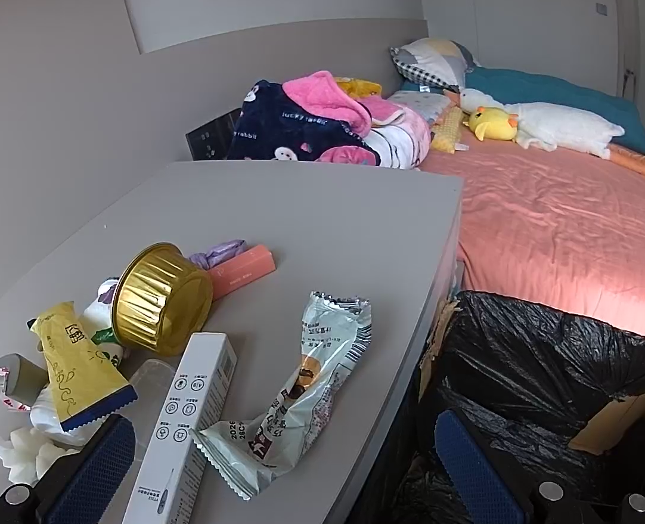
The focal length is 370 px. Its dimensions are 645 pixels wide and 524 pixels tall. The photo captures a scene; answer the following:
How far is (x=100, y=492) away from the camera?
0.221 feet

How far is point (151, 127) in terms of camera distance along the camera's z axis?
55.3 centimetres

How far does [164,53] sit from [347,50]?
2.731 ft

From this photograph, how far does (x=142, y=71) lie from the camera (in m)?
0.504

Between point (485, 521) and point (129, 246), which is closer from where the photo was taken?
point (485, 521)

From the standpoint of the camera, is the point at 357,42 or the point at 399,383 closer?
the point at 399,383

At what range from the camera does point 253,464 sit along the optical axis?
0.149 meters

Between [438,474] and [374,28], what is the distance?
5.336 ft

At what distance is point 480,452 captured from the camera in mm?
77

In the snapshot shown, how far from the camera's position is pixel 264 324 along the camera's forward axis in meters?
0.265

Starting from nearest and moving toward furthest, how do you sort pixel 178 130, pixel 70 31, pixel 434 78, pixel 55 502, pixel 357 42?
pixel 55 502 → pixel 70 31 → pixel 178 130 → pixel 357 42 → pixel 434 78

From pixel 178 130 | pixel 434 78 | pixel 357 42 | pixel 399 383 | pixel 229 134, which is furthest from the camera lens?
pixel 434 78

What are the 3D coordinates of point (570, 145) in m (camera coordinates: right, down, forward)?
(1.028, -0.516, 1.204)

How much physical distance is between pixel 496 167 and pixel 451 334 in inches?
35.01

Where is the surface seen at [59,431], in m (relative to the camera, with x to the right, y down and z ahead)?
(-0.167, 0.103, 0.170)

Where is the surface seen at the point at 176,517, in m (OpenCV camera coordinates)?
(-0.069, 0.123, 0.135)

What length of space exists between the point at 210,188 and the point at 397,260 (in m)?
0.295

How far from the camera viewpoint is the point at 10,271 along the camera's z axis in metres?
0.365

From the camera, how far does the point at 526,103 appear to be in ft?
4.359

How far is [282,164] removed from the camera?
20.00 inches

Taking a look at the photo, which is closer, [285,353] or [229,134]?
[285,353]

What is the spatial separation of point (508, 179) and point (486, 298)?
0.808m

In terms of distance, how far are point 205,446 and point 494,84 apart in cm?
188.2
